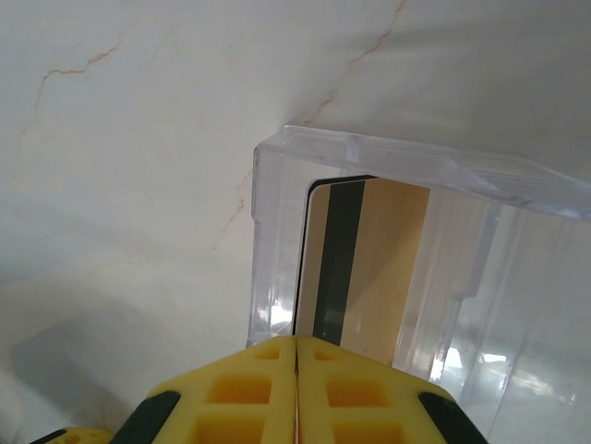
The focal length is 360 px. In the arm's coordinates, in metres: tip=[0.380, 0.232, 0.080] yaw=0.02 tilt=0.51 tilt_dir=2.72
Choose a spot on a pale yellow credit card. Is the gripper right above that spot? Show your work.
Pale yellow credit card: at (369, 259)
Where the gripper would land: (321, 325)
Offset right in the picture ≈ 0.008 m
Offset up in the picture ≈ 0.016 m
Picture right, in the arm's axes = (cos(yaw), sin(yaw)) = (cos(0.02), sin(0.02)) = (1.000, 0.020)
Picture up, in the arm's axes = (-sin(yaw), cos(yaw)) = (-0.020, 1.000)
Move = offset right × picture right + offset up × picture up = 0.008 × (1.000, 0.020) + 0.016 × (-0.020, 1.000) = (0.008, 0.016) m
Goal = tip + move = (0.380, 0.232) + (0.008, 0.016) = (0.388, 0.248) m
Length of the move = √(0.008² + 0.016²) = 0.018 m
Lined up (within 0.02 m)? 0.018 < 0.02, so yes
